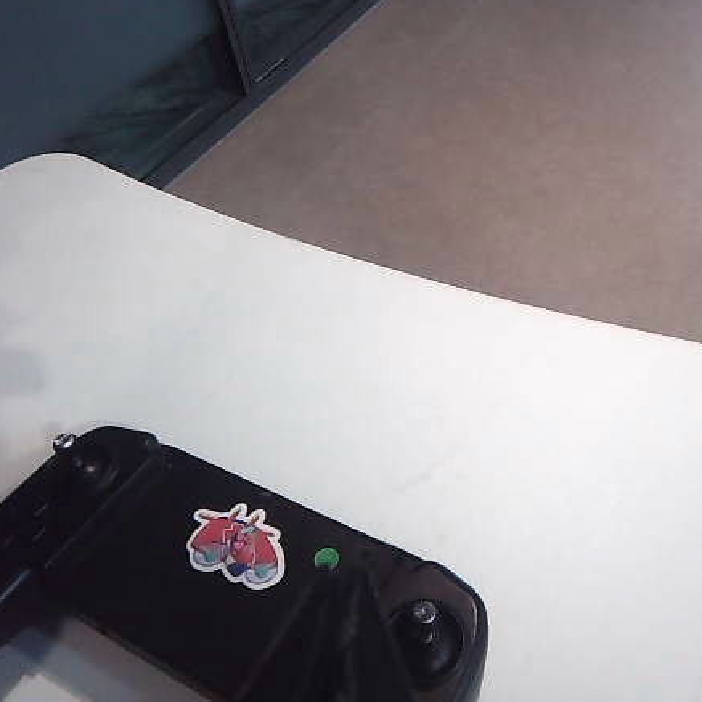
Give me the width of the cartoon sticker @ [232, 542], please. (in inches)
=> 1.2 in
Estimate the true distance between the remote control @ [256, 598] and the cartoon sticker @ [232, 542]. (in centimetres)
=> 2.9 cm
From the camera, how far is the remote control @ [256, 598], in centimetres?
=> 29.2 cm
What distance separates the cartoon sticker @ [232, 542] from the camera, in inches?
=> 12.3 in
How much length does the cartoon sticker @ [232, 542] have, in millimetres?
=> 42 mm
